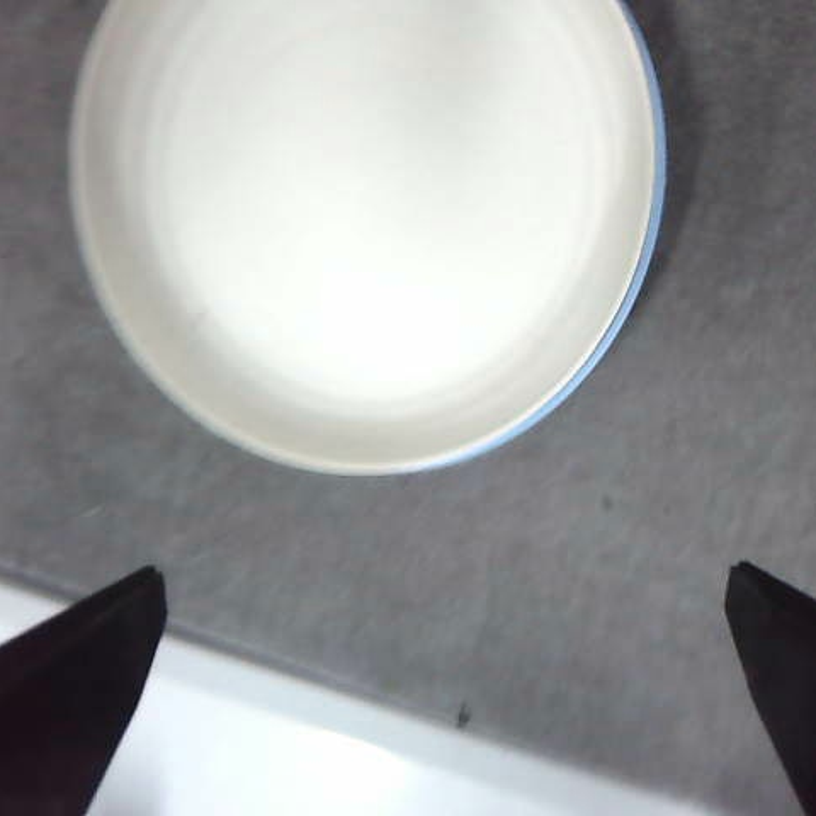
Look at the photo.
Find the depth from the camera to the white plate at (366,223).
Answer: about 29.0 cm
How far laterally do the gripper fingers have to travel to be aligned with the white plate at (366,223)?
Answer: left: 3.0 cm
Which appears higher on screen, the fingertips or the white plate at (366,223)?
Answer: the white plate at (366,223)
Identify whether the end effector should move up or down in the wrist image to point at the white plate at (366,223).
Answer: up
